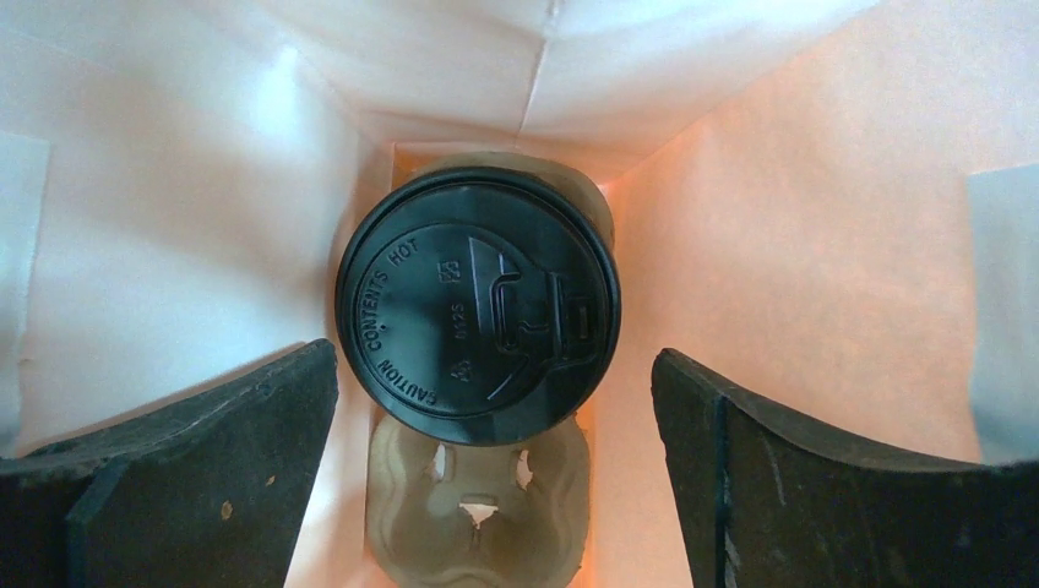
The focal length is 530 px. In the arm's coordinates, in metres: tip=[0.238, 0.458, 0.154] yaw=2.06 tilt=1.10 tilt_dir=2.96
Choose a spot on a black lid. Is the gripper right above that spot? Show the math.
Black lid: pixel (478, 288)
Where the gripper would land: (443, 345)
Error right in the image ≈ 0.008 m
Error up in the image ≈ 0.017 m
Image right, in the arm's axes = (cos(yaw), sin(yaw)) = (cos(2.06), sin(2.06)) = (-0.470, 0.883)
Image up, in the arm's axes = (-sin(yaw), cos(yaw)) = (-0.883, -0.470)
Move = error right × image right + error up × image up = 0.008 × (-0.470, 0.883) + 0.017 × (-0.883, -0.470) = (-0.019, -0.001) m
Goal = tip + move = (0.238, 0.458) + (-0.019, -0.001) = (0.219, 0.457) m
Distance to move = √((-0.019)² + (-0.001)²) = 0.019 m
Lined up (within 0.02 m)? 0.019 < 0.02, so yes
